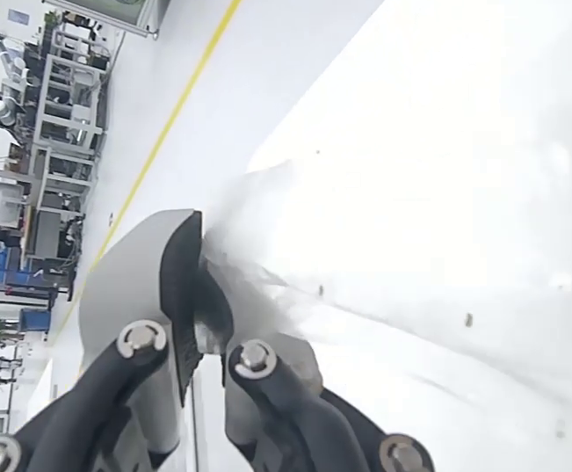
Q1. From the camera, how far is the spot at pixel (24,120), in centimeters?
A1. 447.4cm

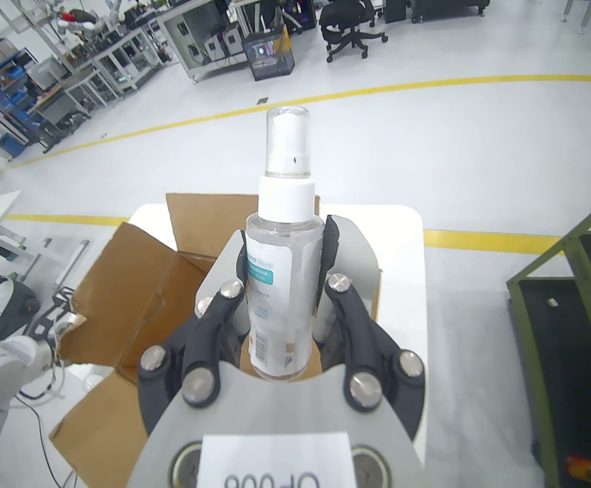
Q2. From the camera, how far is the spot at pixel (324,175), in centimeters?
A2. 152.8cm

